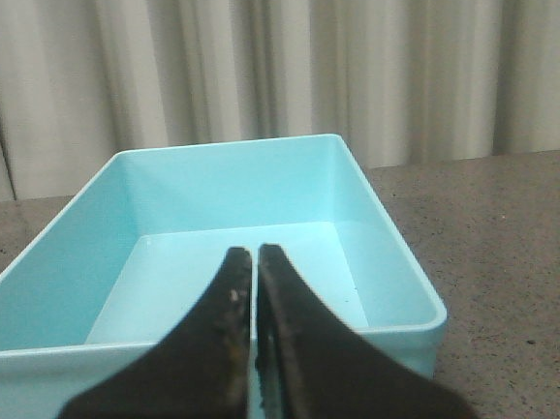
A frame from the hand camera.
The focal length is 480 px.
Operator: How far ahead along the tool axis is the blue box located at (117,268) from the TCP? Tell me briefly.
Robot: The blue box located at (117,268): 30.0 cm.
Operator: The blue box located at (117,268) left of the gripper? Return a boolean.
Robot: true
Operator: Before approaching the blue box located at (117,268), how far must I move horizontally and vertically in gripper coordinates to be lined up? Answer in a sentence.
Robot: Move 12.3 cm left and 18.0 cm down.
